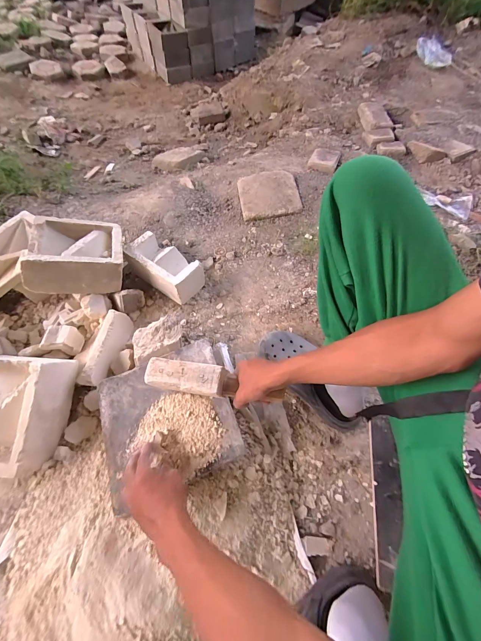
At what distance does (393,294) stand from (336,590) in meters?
0.456

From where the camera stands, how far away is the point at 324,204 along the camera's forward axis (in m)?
0.376

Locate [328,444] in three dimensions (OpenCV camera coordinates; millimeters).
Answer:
(187, 248, 611)

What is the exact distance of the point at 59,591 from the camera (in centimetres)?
50.6

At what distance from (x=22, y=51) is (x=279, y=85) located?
5.506 ft

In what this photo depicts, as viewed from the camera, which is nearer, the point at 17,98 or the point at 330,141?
the point at 330,141

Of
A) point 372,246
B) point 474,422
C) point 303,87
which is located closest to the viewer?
point 474,422

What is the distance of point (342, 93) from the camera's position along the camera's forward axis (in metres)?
1.229

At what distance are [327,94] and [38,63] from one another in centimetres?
183.0

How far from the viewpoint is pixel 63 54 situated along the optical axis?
5.674 feet

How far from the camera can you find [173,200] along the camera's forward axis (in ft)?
3.161

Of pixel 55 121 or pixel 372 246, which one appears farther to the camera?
pixel 55 121

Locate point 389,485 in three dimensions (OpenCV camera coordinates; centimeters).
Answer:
(24.7, 26.1, 48.2)

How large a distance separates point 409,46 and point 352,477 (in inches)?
84.81

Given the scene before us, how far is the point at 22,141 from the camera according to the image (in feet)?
4.376

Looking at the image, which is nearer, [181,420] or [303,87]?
[181,420]

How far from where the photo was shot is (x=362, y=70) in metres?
1.262

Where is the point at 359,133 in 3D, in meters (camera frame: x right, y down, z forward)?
(0.532, -0.837, 1.098)

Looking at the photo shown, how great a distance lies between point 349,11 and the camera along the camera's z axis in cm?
144.7

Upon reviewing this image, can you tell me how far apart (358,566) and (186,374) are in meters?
0.450

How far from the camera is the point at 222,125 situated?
1.517 metres

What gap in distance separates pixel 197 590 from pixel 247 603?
61mm

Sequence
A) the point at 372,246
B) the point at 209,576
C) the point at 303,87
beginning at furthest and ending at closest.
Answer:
the point at 303,87, the point at 372,246, the point at 209,576
